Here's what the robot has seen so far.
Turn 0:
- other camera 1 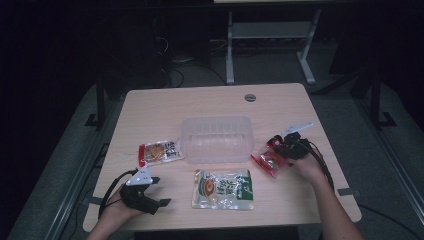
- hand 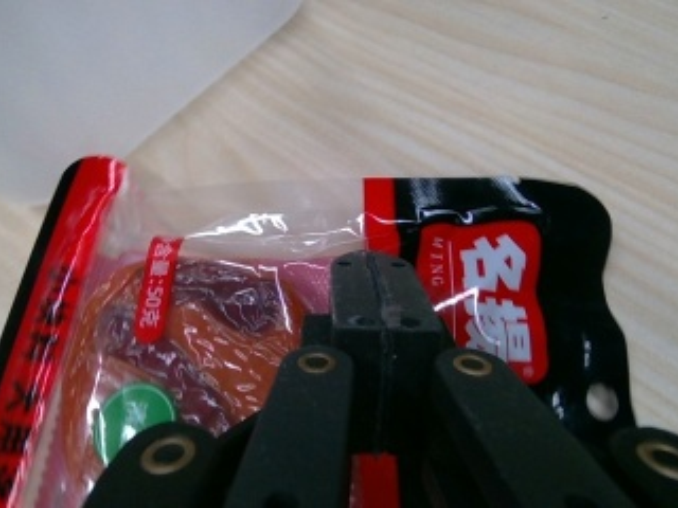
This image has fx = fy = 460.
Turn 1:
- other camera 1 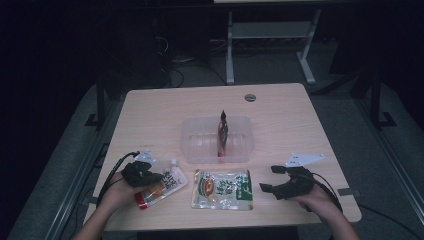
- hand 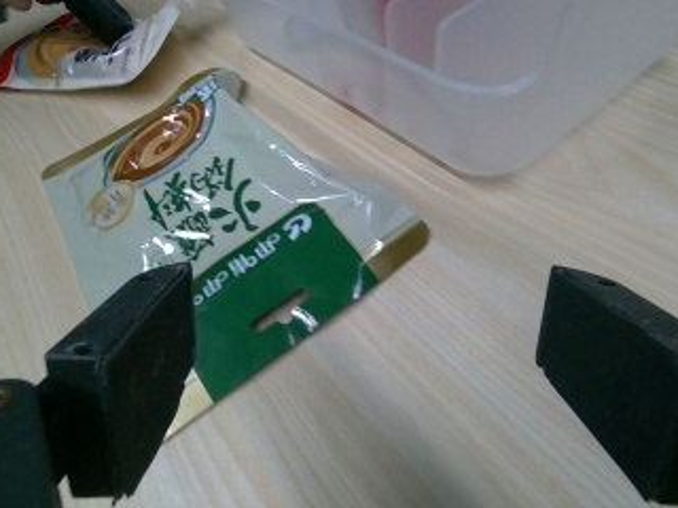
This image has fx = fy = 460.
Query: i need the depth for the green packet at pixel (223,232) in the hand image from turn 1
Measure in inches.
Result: 7.6 inches
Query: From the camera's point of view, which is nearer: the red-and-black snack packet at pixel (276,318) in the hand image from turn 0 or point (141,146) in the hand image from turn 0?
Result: the red-and-black snack packet at pixel (276,318) in the hand image from turn 0
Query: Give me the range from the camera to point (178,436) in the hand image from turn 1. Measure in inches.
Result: 5.9 inches
